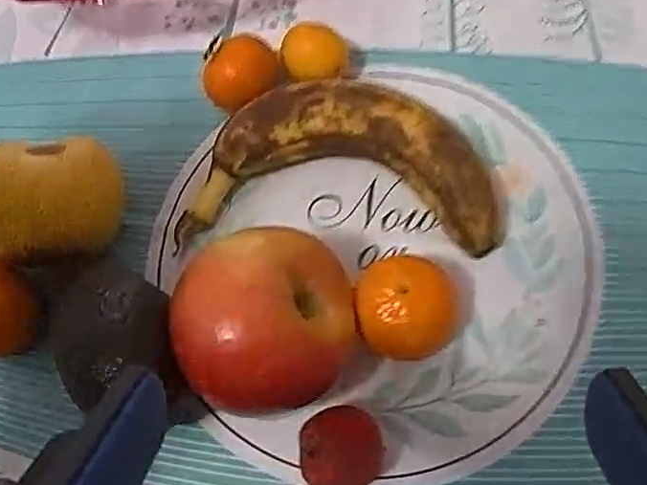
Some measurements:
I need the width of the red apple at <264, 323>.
2.6 inches
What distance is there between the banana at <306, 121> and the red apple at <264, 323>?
4.1 inches
